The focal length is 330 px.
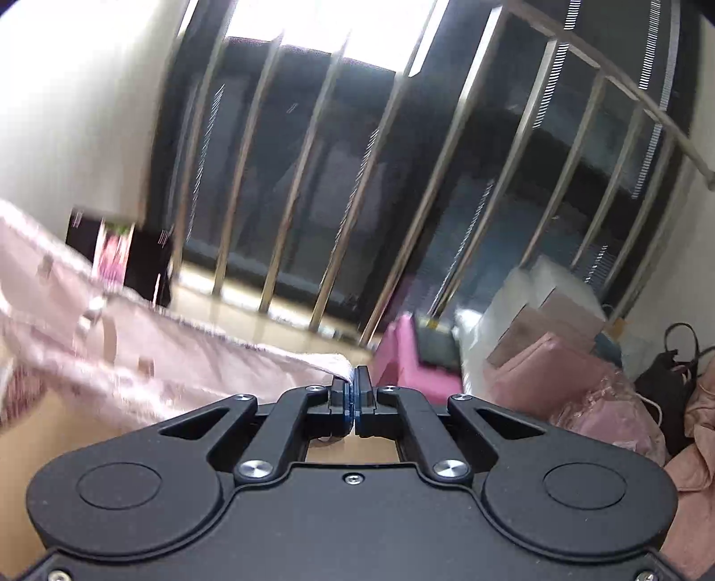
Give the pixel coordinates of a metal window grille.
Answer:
(434, 178)

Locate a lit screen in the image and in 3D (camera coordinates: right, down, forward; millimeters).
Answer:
(116, 254), at (-515, -79, 593)

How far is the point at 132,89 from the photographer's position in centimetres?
59.6

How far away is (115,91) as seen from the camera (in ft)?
1.787

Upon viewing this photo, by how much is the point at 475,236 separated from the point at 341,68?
17.74 inches

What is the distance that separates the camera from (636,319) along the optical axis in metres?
0.663

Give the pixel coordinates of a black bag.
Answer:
[675, 371]

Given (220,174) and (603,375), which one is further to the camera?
(220,174)

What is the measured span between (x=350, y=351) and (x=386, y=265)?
0.218 m

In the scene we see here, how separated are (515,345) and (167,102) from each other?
0.974 metres

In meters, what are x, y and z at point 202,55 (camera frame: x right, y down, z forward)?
(-0.365, -0.573, 0.597)

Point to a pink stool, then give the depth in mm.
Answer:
(411, 358), 590 mm

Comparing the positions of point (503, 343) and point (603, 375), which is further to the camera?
point (503, 343)

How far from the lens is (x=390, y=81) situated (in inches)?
22.75

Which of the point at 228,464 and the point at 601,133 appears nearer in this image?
the point at 228,464

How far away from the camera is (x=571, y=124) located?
0.553 meters

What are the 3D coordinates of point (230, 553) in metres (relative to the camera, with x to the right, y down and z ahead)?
(-0.017, 0.037, 0.033)

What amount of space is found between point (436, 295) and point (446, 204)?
22.5 centimetres

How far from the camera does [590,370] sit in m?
0.440

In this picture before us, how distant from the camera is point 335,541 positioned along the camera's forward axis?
0.038m

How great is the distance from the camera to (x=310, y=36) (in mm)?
538
